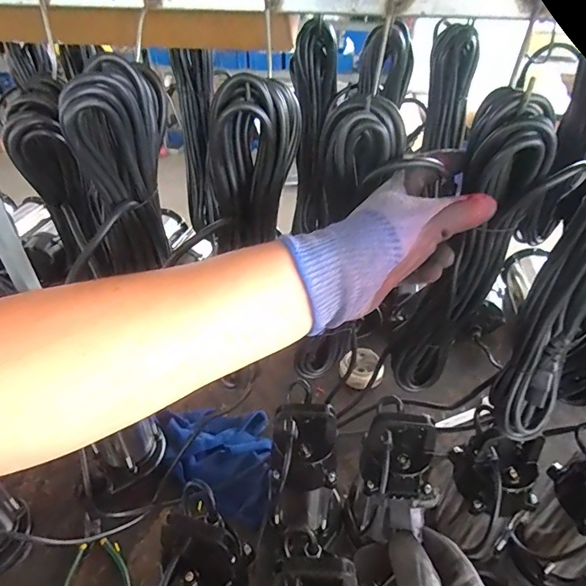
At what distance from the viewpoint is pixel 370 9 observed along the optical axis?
33.8 centimetres

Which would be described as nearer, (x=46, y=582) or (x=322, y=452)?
(x=322, y=452)

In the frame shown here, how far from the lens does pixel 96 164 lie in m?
0.338

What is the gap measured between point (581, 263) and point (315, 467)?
0.375 m

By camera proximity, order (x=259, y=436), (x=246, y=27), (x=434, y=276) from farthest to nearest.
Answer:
(x=259, y=436)
(x=246, y=27)
(x=434, y=276)

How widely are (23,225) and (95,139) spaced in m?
1.194

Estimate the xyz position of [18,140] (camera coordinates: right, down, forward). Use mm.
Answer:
(-228, -126, 362)

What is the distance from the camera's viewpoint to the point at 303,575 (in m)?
0.410

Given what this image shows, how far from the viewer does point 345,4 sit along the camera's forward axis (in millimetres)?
339

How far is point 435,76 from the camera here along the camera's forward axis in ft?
2.083

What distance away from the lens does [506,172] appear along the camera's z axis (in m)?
0.334

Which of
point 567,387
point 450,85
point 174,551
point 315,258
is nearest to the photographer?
point 315,258

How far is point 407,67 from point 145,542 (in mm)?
852

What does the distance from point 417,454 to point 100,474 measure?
1.698 feet

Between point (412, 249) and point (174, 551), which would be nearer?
point (412, 249)

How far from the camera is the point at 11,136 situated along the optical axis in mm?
356

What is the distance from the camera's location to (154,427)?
2.585 ft

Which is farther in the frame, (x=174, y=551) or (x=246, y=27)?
(x=174, y=551)

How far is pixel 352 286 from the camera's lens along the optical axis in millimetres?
280

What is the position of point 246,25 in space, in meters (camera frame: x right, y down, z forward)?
(-0.043, -0.248, 0.405)

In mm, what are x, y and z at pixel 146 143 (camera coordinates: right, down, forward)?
(-120, -123, 358)

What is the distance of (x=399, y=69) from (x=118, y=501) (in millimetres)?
811

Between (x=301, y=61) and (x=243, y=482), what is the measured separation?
664mm
